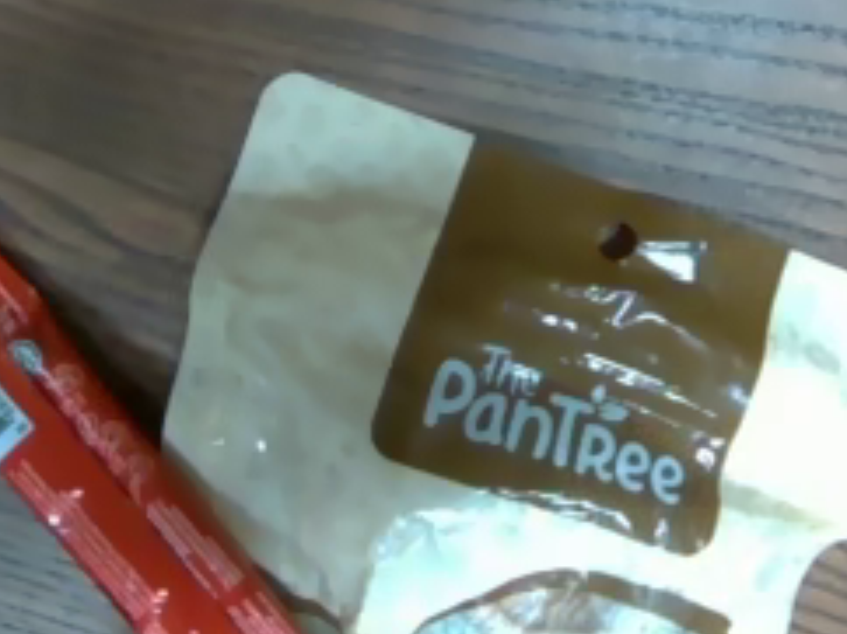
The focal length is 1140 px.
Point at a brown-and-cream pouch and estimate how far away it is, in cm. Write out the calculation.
Position in the image: (593, 401)
Edge pixels: (183, 361), (803, 571)
Size in pixels = sqrt((803 - 183)**2 + (571 - 361)**2) = 655 px
Real size ~ 13.4 cm
Distance = focal length * real size / size in pixels = 1140 * 13.4 / 655 = 23.3 cm
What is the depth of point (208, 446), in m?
0.229
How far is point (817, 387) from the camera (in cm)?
22.9
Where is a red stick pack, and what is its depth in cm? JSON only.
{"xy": [117, 492], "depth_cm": 22.6}
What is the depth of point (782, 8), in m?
0.232
